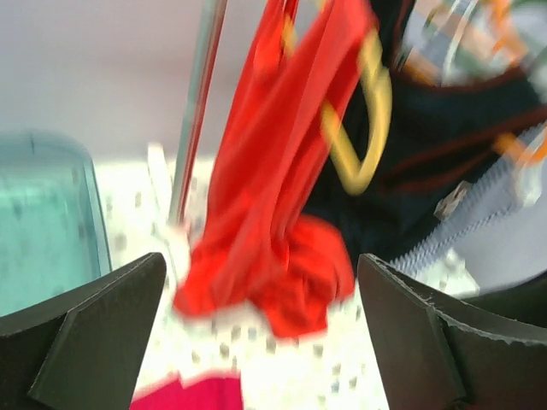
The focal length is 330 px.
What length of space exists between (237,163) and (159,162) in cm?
27.6

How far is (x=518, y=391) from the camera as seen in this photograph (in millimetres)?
55

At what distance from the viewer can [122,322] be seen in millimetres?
107

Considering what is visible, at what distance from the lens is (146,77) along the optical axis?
1.838 ft

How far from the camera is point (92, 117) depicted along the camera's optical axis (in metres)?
0.574

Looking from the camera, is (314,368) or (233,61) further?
(233,61)

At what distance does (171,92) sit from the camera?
1.971ft

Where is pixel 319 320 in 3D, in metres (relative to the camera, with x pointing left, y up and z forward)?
(-0.065, -0.182, 0.534)

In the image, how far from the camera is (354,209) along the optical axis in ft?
2.016

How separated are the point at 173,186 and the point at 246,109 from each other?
164mm

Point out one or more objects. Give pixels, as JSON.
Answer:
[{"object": "hanger", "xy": [379, 120]}]

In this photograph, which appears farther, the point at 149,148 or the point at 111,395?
the point at 149,148

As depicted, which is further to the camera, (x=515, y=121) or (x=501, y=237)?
(x=501, y=237)

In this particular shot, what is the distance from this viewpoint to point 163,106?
0.614 m

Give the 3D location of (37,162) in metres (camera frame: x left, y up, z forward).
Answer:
(0.387, 0.072, 0.527)

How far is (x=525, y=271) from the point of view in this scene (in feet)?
2.238

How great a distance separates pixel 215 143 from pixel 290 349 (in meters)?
0.454

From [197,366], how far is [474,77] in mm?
523
